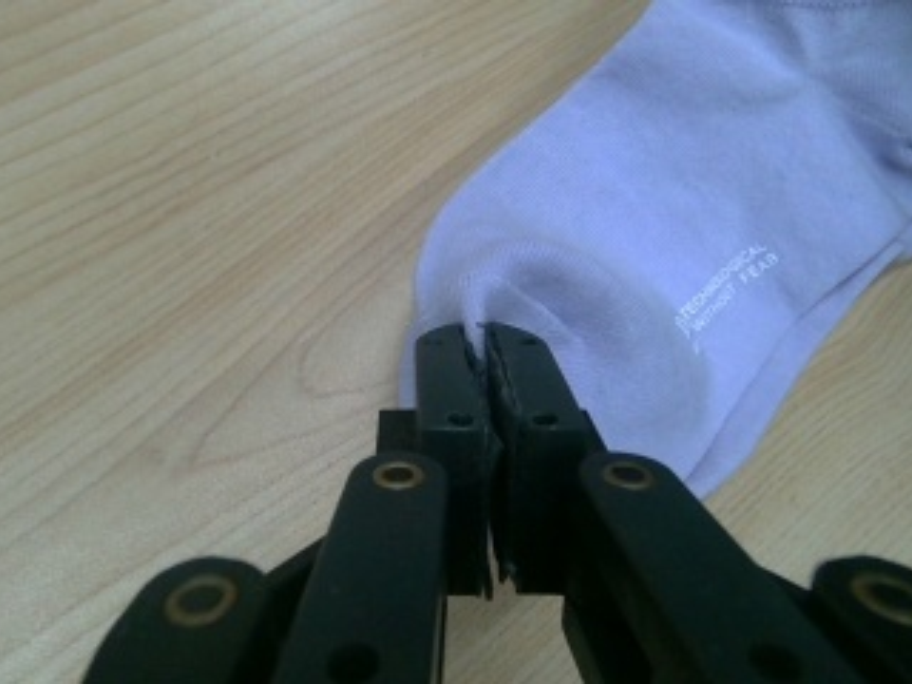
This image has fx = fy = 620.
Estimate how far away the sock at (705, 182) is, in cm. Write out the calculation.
Real span ≈ 9.2 cm
Endpoints: (586, 75), (847, 309)
Span in pixels = sqrt((847 - 586)^2 + (309 - 75)^2) = 351 px
Depth = focal length * real span / span in pixels = 620 * 9.2 / 351 = 16.3 cm
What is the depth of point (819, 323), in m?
0.16
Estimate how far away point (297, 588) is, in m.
0.07
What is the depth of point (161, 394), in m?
0.14
